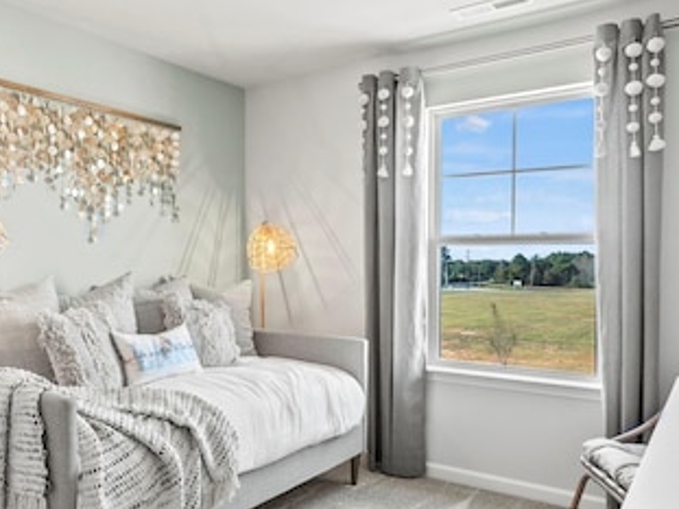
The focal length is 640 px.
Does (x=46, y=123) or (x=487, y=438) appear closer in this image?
(x=46, y=123)

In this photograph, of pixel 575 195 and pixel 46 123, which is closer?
pixel 46 123

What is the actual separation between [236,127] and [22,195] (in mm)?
1800

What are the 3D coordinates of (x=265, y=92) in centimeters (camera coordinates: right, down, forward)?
(-53, -110, 437)

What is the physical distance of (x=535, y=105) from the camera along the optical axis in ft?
12.1

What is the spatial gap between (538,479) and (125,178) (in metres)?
2.67

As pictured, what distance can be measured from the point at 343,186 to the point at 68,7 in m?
1.90

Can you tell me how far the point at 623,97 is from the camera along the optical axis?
130 inches

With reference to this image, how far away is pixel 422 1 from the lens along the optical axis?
3191 millimetres

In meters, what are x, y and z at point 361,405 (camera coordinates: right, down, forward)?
(0.09, 0.79, 3.43)

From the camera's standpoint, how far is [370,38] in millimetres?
3650

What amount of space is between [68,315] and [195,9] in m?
1.58

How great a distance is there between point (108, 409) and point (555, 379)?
2.41 meters

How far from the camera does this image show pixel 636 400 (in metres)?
3.20

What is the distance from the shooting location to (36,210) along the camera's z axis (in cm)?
291

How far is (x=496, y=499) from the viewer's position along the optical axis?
3.47m

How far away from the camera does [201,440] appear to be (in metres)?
2.22

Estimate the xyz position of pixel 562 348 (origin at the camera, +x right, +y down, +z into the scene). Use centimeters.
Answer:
(111, 49, 367)

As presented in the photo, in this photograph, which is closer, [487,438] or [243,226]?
[487,438]

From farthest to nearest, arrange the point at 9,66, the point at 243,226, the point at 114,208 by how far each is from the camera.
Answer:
the point at 243,226, the point at 114,208, the point at 9,66

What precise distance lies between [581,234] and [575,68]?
82cm

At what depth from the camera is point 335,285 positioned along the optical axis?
4084mm

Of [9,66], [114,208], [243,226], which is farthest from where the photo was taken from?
[243,226]
